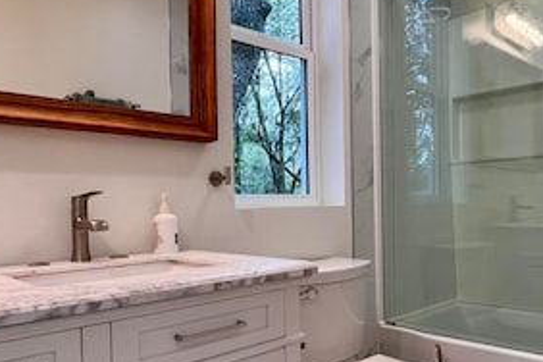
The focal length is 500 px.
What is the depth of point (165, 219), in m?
1.42
